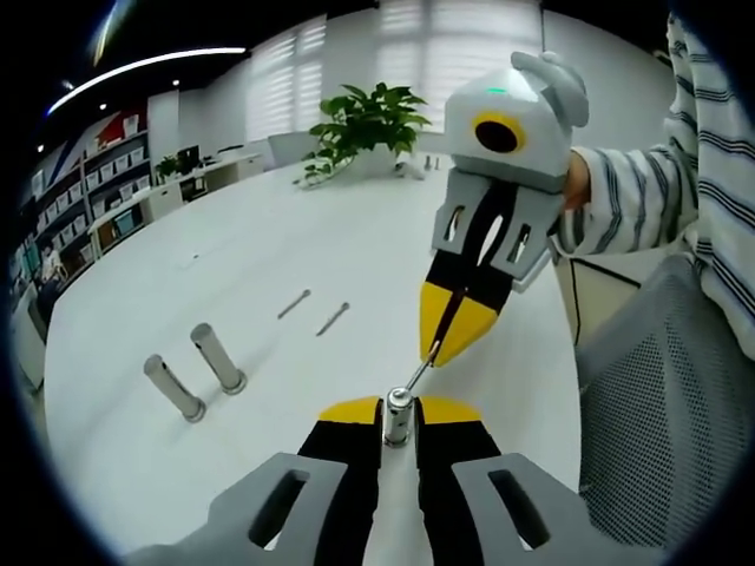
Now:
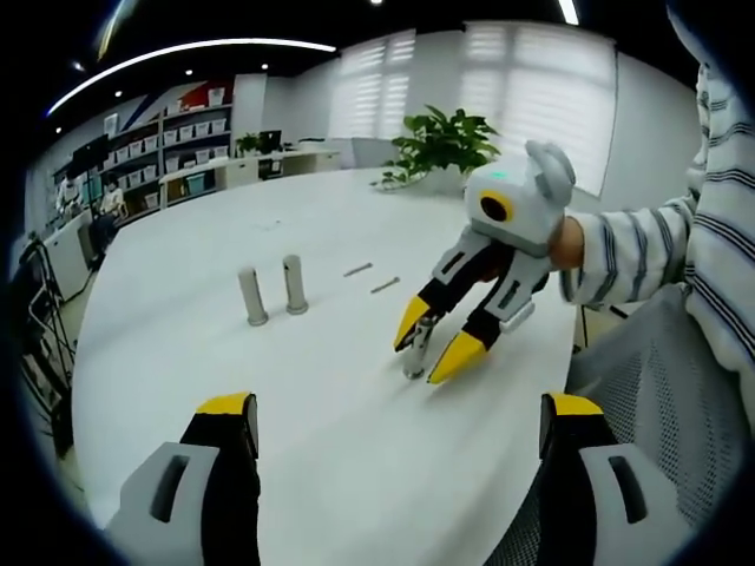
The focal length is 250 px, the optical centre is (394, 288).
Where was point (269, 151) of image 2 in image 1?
[190, 170]
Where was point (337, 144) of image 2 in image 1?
[257, 147]
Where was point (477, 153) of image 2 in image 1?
[404, 127]
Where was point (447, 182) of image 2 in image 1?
[376, 163]
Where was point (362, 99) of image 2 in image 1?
[277, 95]
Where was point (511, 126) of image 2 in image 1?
[435, 95]
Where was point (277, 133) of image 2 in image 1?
[195, 149]
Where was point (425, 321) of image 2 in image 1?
moved
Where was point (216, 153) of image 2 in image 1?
[139, 185]
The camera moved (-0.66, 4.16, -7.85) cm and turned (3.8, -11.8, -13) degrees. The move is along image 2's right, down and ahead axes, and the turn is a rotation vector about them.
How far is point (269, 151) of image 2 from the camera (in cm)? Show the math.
In image 1: (190, 170)
Lens distortion: too large to triangulate
Depth by eye ~ 279.8 cm
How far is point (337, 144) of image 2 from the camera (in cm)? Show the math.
In image 1: (257, 147)
Lens distortion: too large to triangulate
Depth by eye ~ 343.2 cm
